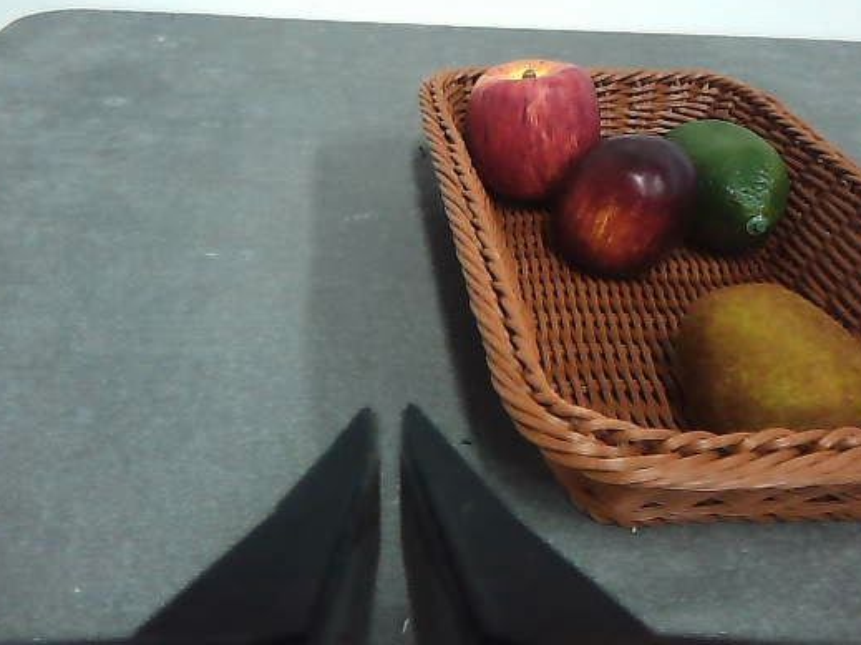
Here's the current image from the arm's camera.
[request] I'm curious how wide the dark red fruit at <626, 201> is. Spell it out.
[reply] Six centimetres.
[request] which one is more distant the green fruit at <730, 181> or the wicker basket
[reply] The green fruit.
